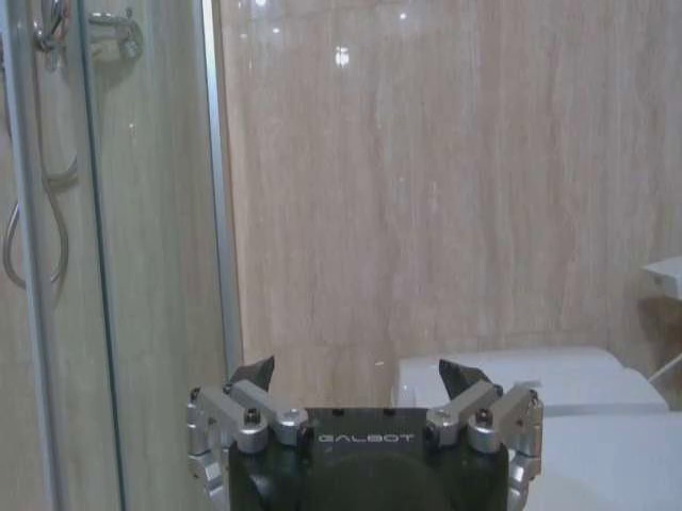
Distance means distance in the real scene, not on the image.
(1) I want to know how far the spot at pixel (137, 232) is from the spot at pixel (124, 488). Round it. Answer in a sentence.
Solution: The spot at pixel (137, 232) and the spot at pixel (124, 488) sit about 46 cm from each other.
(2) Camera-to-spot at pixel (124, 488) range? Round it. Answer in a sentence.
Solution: The camera sees the spot at pixel (124, 488) at a depth of 51 cm.
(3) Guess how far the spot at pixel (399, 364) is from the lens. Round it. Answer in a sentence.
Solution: Relative to the camera, the spot at pixel (399, 364) sits at a depth of 77 cm.
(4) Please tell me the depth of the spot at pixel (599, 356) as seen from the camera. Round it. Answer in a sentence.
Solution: In this image, the depth of the spot at pixel (599, 356) is roughly 66 cm.
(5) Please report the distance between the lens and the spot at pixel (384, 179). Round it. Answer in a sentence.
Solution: From where the picture was taken, the spot at pixel (384, 179) is about 83 cm away.
